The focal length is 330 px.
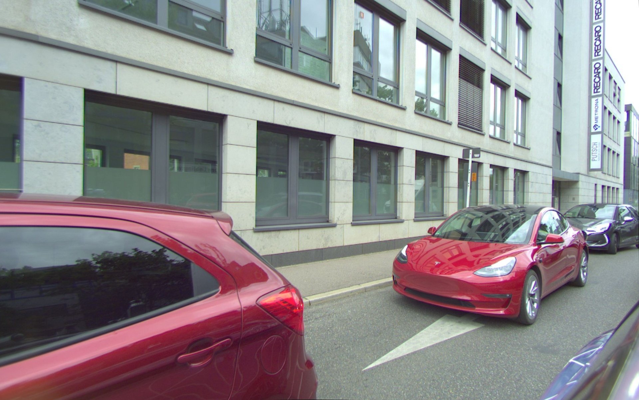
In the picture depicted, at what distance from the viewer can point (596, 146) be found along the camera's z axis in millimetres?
24877

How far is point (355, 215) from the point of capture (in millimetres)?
8383

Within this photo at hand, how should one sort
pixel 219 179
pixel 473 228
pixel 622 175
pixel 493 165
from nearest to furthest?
1. pixel 219 179
2. pixel 473 228
3. pixel 493 165
4. pixel 622 175

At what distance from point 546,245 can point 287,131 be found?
4.88 metres

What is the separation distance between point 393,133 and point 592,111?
25.5 m

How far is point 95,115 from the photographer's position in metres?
6.87

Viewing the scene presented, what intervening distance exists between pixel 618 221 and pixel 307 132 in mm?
9615

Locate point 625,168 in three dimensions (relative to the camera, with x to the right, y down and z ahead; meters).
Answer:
(33.87, -2.88, 36.05)

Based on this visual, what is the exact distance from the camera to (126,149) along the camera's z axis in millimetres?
5074

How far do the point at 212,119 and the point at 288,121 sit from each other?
156cm

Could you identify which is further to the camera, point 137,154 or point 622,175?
point 622,175

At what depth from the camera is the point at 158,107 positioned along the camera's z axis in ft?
17.4

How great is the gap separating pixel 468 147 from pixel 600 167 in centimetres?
2105

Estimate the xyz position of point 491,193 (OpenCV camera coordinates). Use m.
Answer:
(7.05, -0.10, 13.23)

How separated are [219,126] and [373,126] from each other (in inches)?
160

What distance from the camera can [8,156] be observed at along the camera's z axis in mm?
4234

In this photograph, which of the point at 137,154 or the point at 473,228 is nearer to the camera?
the point at 137,154

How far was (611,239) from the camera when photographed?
31.4 ft

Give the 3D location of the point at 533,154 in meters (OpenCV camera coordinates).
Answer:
(10.89, -1.99, 16.51)

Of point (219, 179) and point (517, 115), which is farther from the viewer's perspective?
point (517, 115)

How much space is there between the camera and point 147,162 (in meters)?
5.26

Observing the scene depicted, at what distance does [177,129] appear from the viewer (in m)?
8.26

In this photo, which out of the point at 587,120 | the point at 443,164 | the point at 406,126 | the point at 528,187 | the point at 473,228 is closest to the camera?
the point at 473,228
